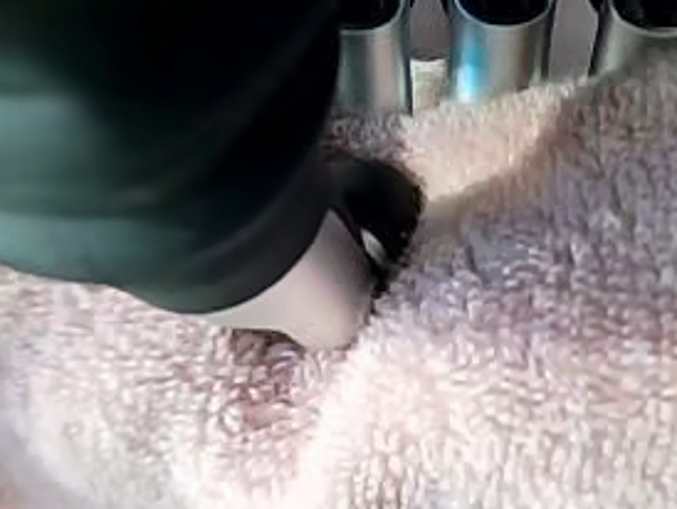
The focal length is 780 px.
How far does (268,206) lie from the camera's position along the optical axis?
0.285 feet

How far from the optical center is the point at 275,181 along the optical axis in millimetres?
85

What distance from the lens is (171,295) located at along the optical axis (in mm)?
99

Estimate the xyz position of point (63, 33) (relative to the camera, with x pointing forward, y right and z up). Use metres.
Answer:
(0.057, -0.018, 0.015)

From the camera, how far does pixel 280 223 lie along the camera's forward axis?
9.5cm

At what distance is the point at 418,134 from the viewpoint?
0.382 ft

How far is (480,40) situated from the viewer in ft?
0.399

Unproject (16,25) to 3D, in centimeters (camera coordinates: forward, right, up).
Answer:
(5.6, -2.1, 1.5)

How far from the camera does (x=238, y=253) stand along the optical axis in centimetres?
9.3

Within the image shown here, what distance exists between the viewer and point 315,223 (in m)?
0.106

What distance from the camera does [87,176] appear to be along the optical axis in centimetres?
6.7
